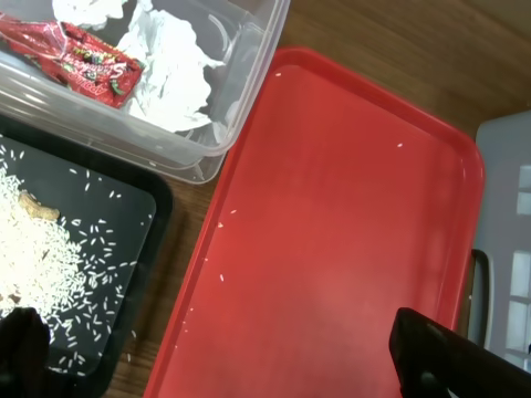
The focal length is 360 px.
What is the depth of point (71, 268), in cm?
29.8
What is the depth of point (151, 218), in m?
0.322
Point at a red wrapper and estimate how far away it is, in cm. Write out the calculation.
Location: (77, 60)
Endpoints: (42, 70), (69, 23)
Apparent size = sqrt((69 - 42)**2 + (70 - 23)**2) = 54 px
True size ~ 4.6 cm
Distance from the camera = focal length * true size / apparent size = 360 * 4.6 / 54 = 30.7 cm
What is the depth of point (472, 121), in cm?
44.8
